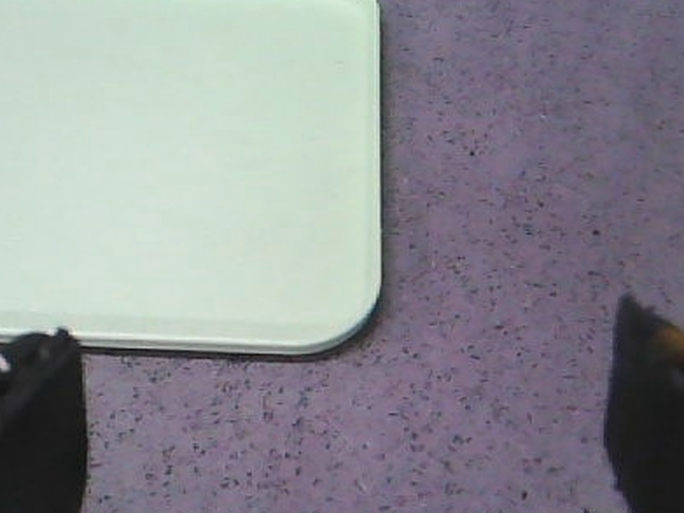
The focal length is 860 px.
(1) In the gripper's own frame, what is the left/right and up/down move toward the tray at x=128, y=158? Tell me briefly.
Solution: You'd move 9.7 cm left and 7.4 cm down.
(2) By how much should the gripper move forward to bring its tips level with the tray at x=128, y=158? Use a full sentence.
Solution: The forward offset of the tray from the gripper's fingertips along the tool axis is 27.9 cm.
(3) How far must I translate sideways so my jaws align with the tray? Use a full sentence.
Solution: I need to move sideways to line up with the tray, and the move is 9.7 cm left.
